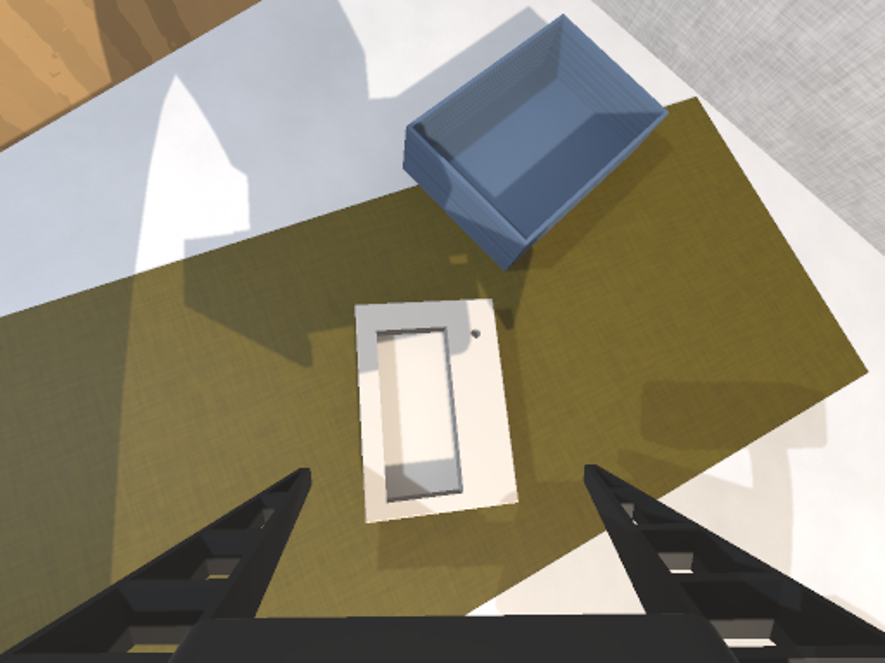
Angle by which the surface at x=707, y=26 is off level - 90 deg
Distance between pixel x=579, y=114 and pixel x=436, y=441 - 21.1 cm
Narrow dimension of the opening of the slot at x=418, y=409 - 3.2 cm
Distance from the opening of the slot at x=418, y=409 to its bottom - 1.1 cm
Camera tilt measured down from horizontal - 74 deg
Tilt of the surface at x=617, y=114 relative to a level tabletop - 90 deg
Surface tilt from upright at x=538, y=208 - 90 deg
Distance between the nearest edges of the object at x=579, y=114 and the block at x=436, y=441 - 2.6 cm
